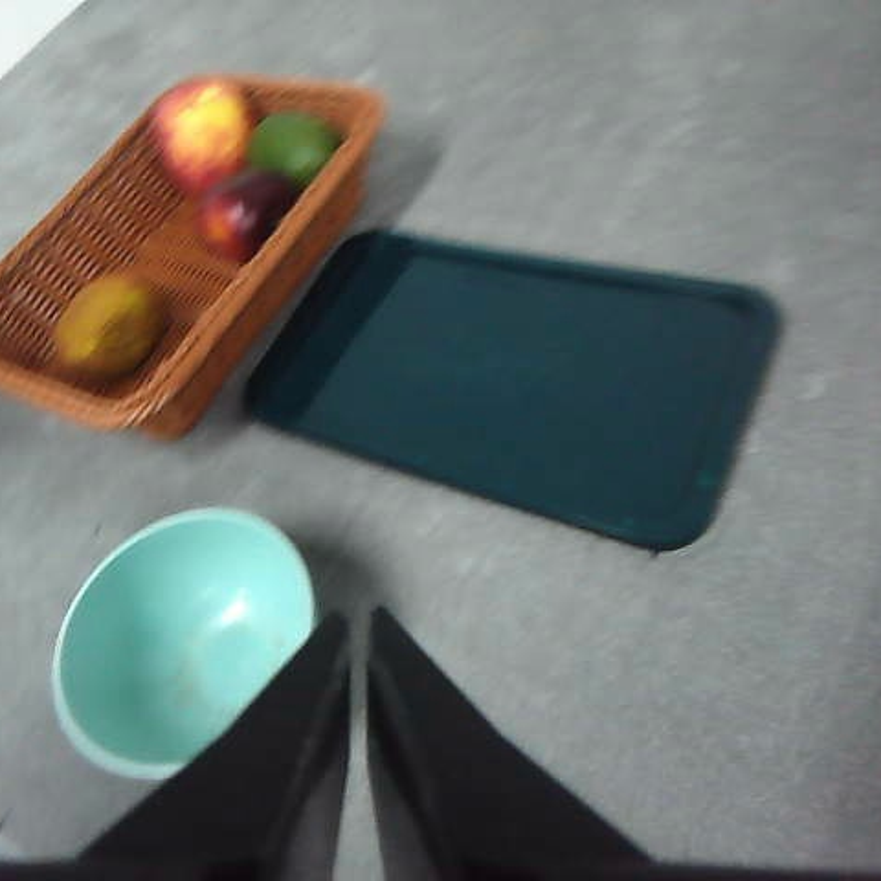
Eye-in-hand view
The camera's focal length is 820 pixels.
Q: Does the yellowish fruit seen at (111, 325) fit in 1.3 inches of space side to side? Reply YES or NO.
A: NO
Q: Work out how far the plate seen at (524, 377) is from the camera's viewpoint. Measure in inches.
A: roughly 17.7 inches
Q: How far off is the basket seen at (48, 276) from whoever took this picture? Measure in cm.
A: roughly 57.3 centimetres
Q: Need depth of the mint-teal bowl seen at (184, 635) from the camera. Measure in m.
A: roughly 0.414 metres
